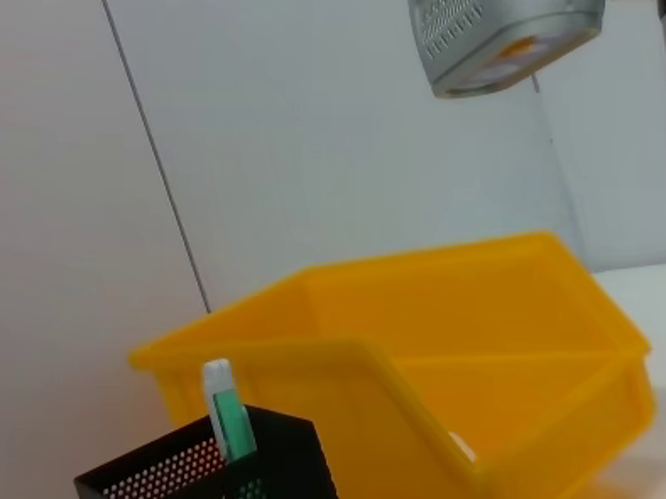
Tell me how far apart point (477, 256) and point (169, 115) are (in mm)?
230

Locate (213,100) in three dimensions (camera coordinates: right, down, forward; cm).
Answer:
(-7.9, -9.8, 67.5)

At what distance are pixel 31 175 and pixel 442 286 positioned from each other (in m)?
0.240

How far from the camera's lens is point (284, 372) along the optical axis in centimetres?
46.5

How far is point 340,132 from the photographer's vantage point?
2.458ft

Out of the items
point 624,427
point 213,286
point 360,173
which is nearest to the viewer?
point 624,427

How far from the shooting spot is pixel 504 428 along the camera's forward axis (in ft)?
1.791

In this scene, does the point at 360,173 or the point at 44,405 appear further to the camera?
the point at 360,173

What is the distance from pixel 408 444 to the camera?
42.1cm

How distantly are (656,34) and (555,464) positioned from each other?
498 millimetres

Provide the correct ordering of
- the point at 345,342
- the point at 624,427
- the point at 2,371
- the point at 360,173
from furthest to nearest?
the point at 360,173
the point at 2,371
the point at 624,427
the point at 345,342

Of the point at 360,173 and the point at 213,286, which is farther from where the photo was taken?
the point at 360,173

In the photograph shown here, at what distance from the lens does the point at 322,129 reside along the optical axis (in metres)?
0.737

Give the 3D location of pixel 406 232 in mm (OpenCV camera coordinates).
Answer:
(56, -13, 785)

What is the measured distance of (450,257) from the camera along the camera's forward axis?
54.9cm

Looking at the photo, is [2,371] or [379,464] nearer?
[379,464]

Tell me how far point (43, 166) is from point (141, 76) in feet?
0.302

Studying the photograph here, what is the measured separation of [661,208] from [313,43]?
0.337 m

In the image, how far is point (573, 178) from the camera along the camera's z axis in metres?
0.917

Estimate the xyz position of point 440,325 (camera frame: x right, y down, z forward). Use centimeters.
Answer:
(5.8, 4.1, 56.5)

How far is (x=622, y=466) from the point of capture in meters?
0.525

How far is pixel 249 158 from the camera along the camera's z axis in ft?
2.262

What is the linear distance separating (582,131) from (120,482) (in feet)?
2.003
